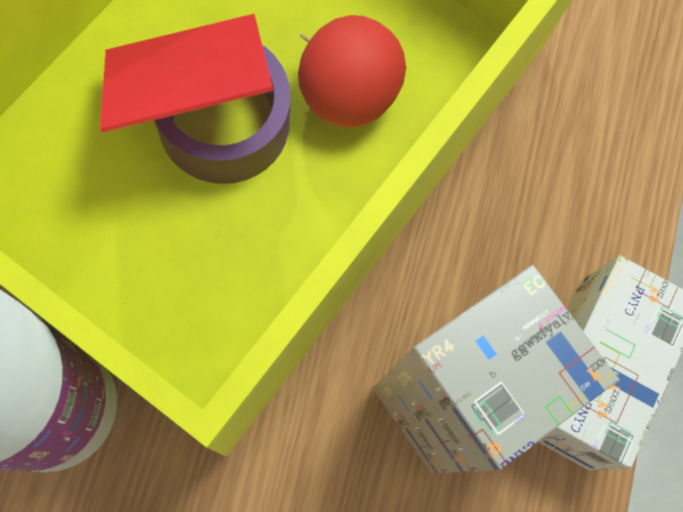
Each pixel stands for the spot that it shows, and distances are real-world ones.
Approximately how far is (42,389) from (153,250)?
221 mm

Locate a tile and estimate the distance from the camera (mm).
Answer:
[183, 73], 561 mm

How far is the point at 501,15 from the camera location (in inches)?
26.01

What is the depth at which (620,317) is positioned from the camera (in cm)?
55.1

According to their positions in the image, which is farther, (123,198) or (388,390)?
(123,198)

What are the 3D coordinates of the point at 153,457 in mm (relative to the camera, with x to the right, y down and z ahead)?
(-128, 137, 580)

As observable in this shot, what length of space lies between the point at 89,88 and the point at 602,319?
0.406m

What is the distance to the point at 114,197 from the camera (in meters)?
0.622

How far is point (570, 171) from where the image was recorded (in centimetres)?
65.7

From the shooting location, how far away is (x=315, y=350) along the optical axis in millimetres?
607

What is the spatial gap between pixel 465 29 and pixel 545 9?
7.32 inches

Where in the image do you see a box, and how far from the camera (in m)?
[637,353], 0.546 m

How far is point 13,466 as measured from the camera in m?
0.464

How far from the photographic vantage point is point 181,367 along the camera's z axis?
1.949ft

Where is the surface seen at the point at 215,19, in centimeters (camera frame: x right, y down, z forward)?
(-9.9, -18.4, 66.4)

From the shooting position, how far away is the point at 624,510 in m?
0.594

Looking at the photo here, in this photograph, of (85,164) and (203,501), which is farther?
(85,164)

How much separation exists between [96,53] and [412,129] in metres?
0.248

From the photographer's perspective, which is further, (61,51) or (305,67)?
(61,51)
